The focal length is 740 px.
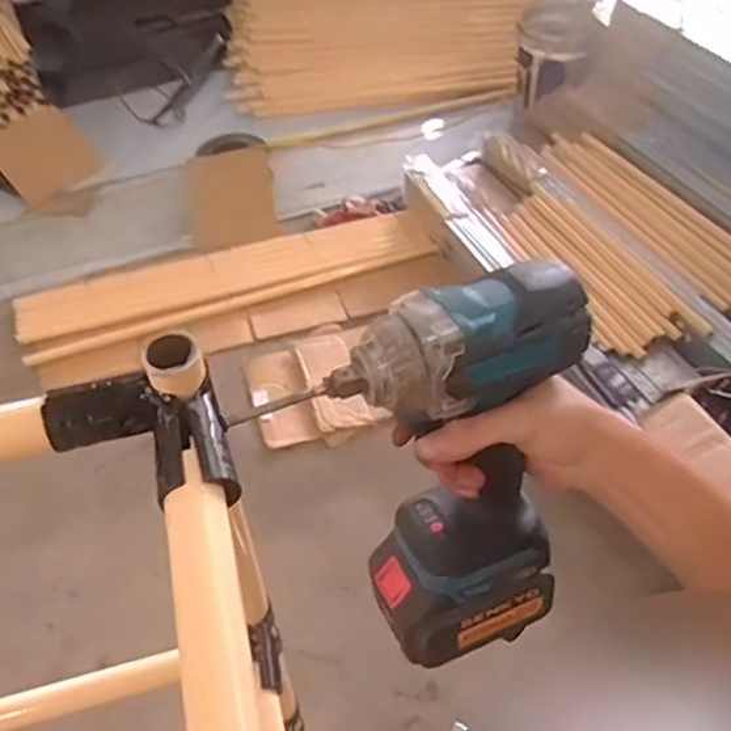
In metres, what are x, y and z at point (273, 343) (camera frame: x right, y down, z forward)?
(-0.246, -0.058, 1.955)

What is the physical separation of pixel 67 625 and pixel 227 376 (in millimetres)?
700

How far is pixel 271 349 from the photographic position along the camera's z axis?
1953mm

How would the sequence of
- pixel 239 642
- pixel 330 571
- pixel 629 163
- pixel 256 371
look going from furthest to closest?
pixel 629 163 → pixel 256 371 → pixel 330 571 → pixel 239 642

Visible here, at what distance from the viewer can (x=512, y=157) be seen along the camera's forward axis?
86.10 inches

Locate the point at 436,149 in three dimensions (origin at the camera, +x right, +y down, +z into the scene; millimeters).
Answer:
(245, -739, 2521)

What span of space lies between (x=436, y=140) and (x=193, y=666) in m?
2.40

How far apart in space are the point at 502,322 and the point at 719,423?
1260 millimetres

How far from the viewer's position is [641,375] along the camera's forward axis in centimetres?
175.8

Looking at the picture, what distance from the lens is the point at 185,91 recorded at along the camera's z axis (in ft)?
8.42

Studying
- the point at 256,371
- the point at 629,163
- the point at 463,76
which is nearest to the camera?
the point at 256,371

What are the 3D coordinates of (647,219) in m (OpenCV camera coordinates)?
(0.793, -0.410, 2.064)

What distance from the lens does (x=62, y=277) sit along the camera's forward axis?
2117 mm

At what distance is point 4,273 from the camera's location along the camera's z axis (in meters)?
2.21

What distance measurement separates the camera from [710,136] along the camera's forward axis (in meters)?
2.04

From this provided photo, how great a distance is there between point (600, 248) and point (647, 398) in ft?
1.69

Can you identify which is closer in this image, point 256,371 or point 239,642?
point 239,642

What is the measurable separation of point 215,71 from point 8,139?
76.3 centimetres

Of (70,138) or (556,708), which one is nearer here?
(556,708)

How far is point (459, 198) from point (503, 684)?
130.7cm

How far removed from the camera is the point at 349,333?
1945 mm

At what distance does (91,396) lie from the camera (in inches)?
14.18

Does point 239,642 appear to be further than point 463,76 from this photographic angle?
No
